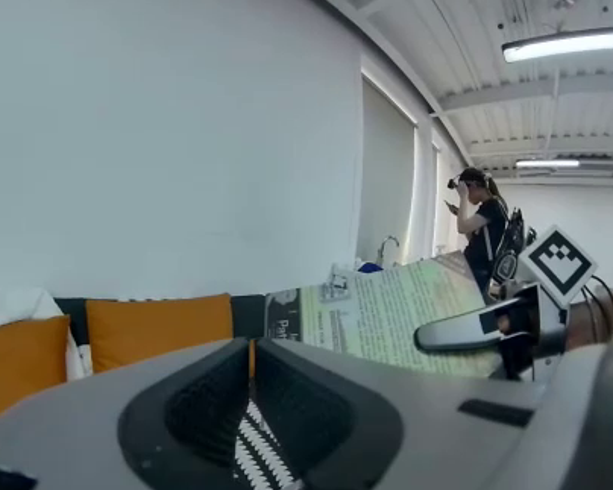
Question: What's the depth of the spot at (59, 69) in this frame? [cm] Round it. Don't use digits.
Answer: Thirty-eight centimetres

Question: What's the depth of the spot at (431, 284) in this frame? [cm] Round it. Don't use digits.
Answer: Twenty-five centimetres

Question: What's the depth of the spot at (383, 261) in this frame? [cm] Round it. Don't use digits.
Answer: One hundred eighty-six centimetres

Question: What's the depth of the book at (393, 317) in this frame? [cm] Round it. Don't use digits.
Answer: Twenty-four centimetres

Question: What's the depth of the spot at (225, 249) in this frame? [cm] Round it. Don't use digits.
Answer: Ninety-eight centimetres

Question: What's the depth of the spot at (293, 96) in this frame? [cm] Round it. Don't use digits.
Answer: One hundred seventeen centimetres

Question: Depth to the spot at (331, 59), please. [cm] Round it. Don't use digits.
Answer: One hundred thirty-eight centimetres

